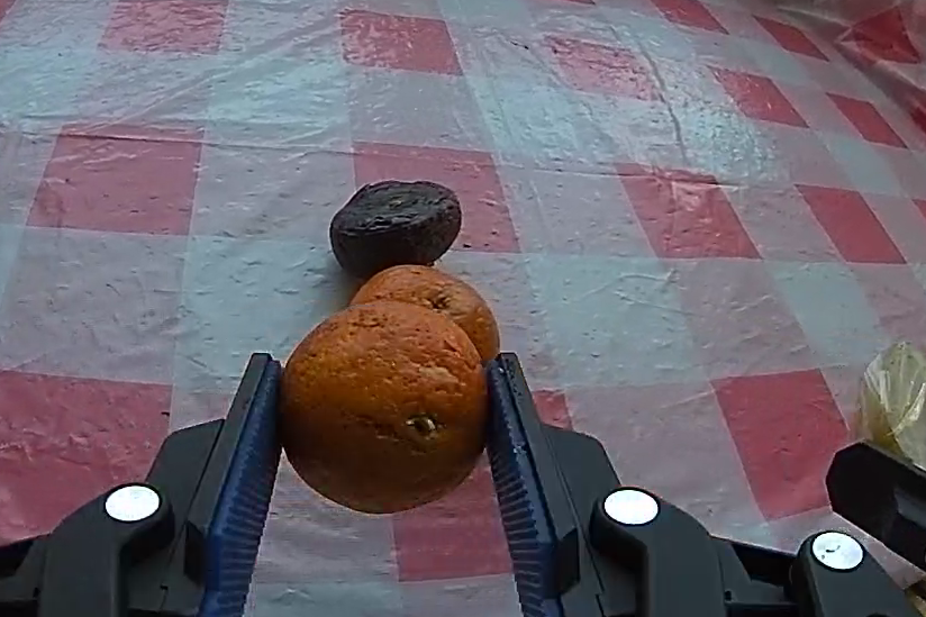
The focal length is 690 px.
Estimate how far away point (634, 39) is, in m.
0.399
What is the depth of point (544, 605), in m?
0.067
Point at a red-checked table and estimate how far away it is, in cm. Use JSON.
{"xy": [157, 45], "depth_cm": 29.9}
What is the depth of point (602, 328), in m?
0.222
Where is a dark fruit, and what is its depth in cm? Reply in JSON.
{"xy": [395, 227], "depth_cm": 19.9}
